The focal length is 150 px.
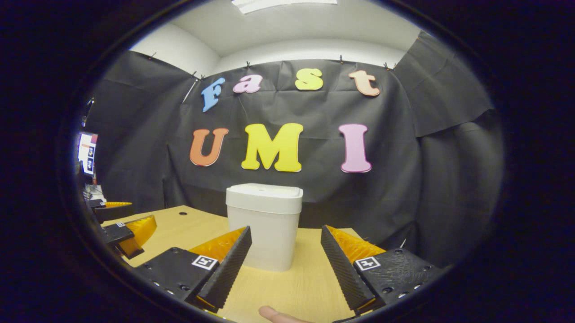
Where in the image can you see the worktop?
[296, 287]

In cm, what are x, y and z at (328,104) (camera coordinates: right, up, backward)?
(24.6, 43.9, -78.3)

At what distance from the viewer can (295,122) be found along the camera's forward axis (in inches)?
31.58

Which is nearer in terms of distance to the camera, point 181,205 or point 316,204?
point 316,204

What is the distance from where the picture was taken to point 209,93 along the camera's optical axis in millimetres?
947

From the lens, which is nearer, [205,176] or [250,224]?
[250,224]

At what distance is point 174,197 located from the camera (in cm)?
84.8

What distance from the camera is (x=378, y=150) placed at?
0.66 m

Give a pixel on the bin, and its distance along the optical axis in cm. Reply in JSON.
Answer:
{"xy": [264, 226], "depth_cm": 32.5}

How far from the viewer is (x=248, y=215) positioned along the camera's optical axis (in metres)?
0.33

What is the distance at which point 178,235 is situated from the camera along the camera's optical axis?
1.390 feet

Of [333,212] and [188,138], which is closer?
[333,212]

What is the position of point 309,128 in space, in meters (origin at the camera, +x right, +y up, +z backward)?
(0.119, 0.244, -0.781)

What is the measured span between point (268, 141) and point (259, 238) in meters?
0.61

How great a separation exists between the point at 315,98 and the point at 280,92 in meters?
0.25

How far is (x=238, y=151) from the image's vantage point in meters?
0.84

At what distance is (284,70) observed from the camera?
881 mm

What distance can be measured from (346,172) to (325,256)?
47.0cm

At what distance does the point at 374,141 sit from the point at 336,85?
0.51m
